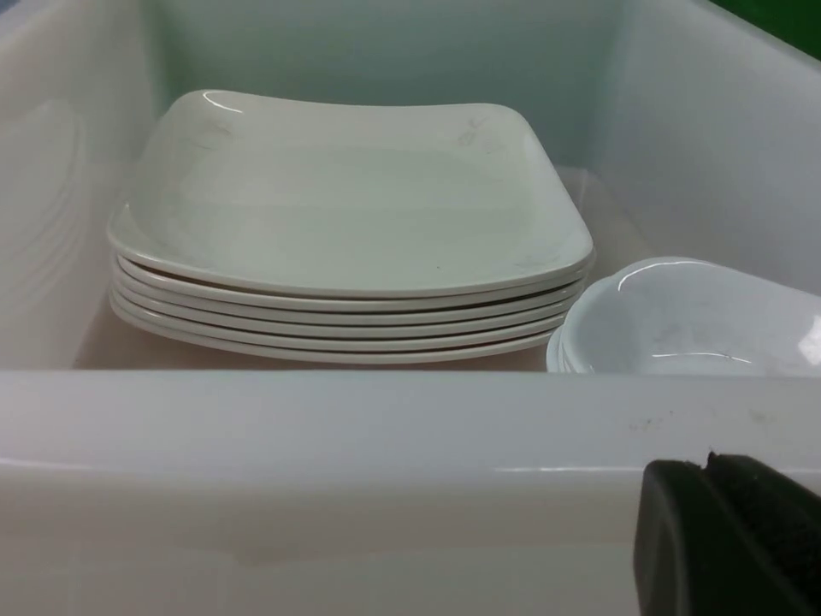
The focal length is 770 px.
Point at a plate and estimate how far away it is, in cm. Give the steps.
Position in the image: (301, 198)
Endpoints: (133, 186), (575, 209)
Size in the image = √((575 - 133)² + (209 - 186)²) = 443 px
Physical size ≈ 24.0 cm
Distance = focal length × physical size / size in the image = 770 × 24.0 / 443 = 41.7 cm
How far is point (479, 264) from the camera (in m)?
0.394
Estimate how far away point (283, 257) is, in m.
0.394
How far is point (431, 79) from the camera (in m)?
0.588
